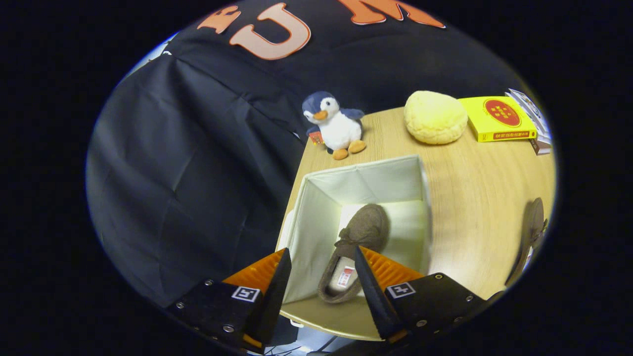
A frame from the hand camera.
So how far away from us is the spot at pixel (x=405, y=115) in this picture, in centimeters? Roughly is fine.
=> 36 cm
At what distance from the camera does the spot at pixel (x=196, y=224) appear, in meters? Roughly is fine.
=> 0.55 m
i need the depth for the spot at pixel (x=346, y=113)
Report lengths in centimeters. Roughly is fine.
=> 40 cm
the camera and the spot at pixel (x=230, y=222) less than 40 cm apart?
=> no
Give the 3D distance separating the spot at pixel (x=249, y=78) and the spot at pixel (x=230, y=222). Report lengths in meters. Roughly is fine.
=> 0.82 m
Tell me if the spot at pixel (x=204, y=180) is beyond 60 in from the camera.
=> no
